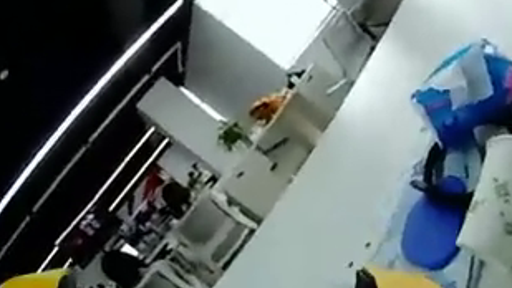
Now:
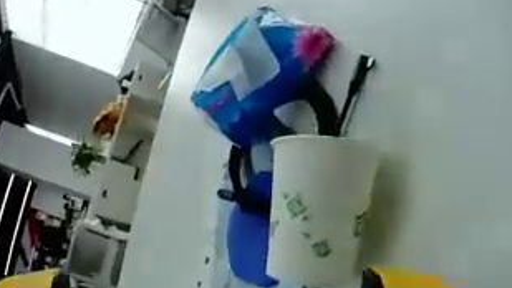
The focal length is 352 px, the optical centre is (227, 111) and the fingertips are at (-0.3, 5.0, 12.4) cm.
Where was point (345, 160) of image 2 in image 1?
out of view
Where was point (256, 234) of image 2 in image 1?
[437, 221]
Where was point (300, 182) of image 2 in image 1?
[510, 173]
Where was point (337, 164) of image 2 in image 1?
out of view
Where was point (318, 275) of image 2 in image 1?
[500, 250]
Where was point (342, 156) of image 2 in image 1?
out of view
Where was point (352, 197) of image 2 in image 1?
out of view
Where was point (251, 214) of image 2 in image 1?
[435, 205]
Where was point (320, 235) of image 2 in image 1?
out of view
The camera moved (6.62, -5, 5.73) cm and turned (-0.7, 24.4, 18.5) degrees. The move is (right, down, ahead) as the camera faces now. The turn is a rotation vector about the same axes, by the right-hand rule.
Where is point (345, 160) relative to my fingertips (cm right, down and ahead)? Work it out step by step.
In image 1: out of view, so can't triangulate
Estimated depth ≈ 18.4 cm
Right of the camera ≈ 6.5 cm
Down from the camera ≈ 2.7 cm
From the fingertips = (right, down, depth) - fingertips = (6.5, 2.7, 18.4) - (-0.3, 5.0, 12.4) = (6.8, -2.3, 6.0) cm
Would closing now pinch that exact spot? no
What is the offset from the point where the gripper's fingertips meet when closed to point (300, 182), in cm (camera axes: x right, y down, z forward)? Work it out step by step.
In image 1: (510, 173)
Lens distortion: too large to triangulate
Estimated depth ≈ 19.0 cm
Right of the camera ≈ 4.1 cm
Down from the camera ≈ 4.0 cm
From the fingertips = (right, down, depth) - fingertips = (4.1, 4.0, 19.0) - (-0.3, 5.0, 12.4) = (4.4, -1.0, 6.6) cm
Would closing now pinch that exact spot? no
